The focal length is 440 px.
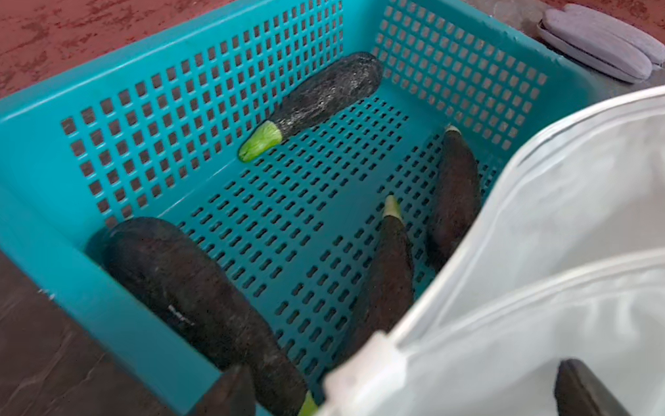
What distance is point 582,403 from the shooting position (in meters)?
0.08

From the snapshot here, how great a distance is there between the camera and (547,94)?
0.36 metres

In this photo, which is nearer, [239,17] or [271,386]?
[271,386]

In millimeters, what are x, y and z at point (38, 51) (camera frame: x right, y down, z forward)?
(-227, -119, 375)

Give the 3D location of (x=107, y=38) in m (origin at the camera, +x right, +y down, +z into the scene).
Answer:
(-0.201, -0.147, 0.423)

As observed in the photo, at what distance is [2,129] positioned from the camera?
9.05 inches

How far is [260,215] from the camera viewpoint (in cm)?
34.2

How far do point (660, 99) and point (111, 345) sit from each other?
19.6 cm

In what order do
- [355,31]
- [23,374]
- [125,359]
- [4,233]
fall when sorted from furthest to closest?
1. [355,31]
2. [23,374]
3. [4,233]
4. [125,359]

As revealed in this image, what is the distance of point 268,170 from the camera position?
0.37m

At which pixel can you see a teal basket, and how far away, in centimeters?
(2,178), 22.7 centimeters

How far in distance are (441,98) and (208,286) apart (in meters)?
0.27

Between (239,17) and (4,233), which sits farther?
(239,17)

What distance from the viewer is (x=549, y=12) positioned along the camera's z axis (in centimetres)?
55.9

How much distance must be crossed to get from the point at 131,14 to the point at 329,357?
34.4cm

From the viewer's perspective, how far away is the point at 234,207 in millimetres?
343

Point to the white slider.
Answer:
[365,366]

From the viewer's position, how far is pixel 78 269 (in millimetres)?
192

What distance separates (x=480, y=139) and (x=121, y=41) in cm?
35.3
